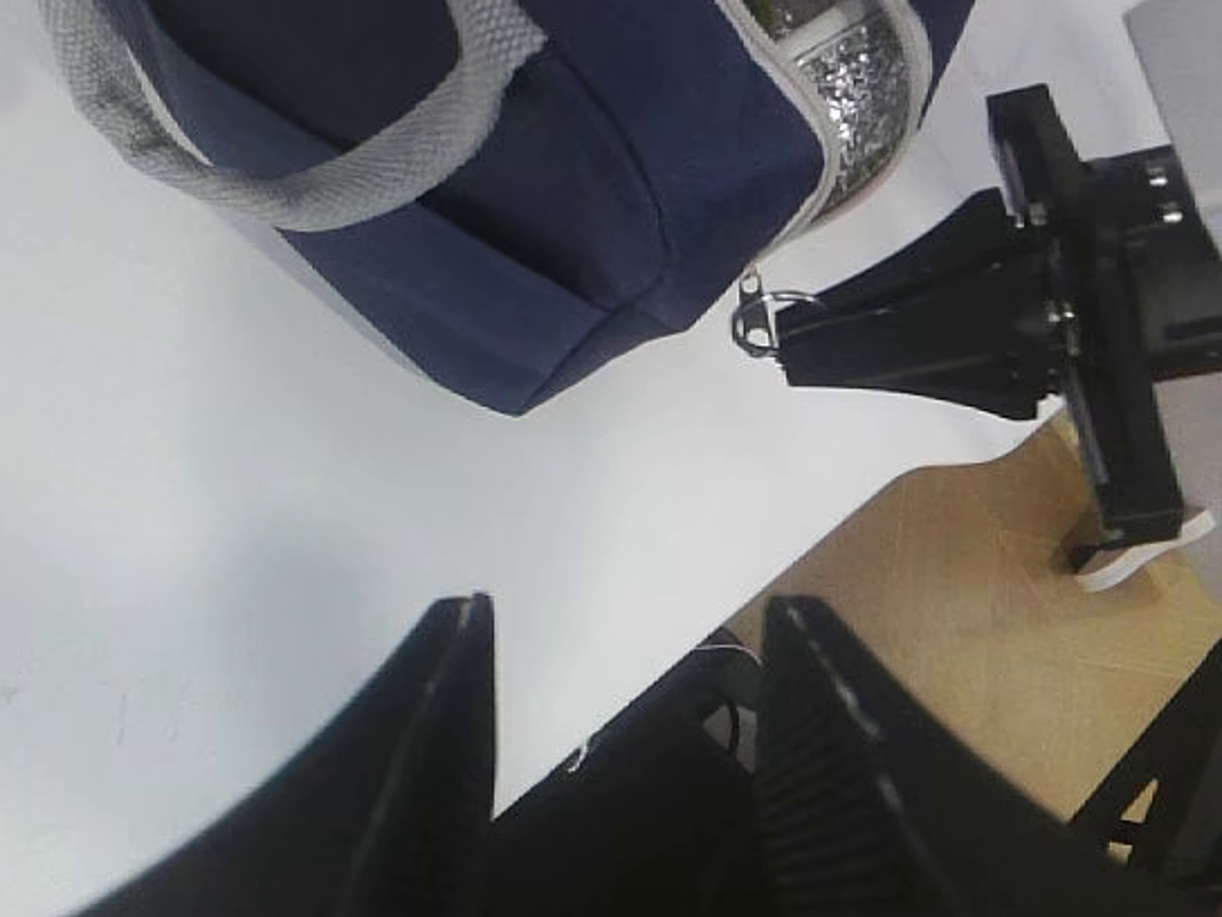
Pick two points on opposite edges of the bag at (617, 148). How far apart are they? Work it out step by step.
Physical size: about 18.8 cm
Opposite edges: (120, 148), (901, 148)
Size in the image = 901 - 120 = 781 px
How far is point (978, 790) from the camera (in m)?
0.080
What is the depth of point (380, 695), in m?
0.094
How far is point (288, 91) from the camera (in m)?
0.242
